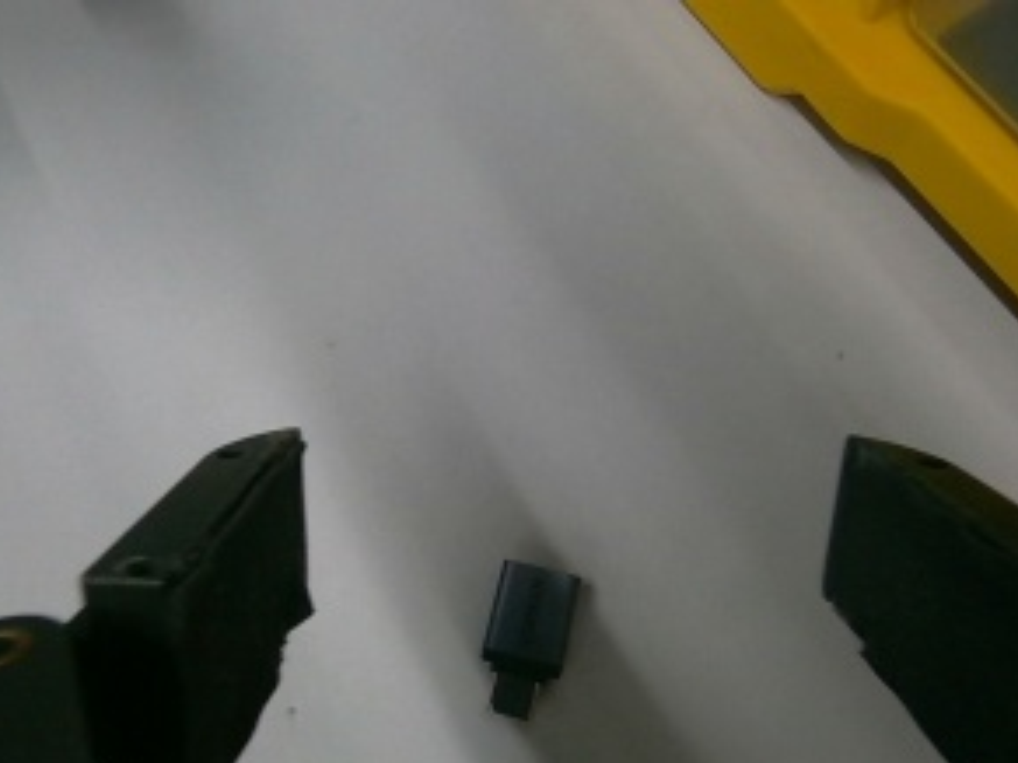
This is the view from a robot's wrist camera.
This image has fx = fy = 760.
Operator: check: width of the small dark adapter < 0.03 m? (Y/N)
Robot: Y.
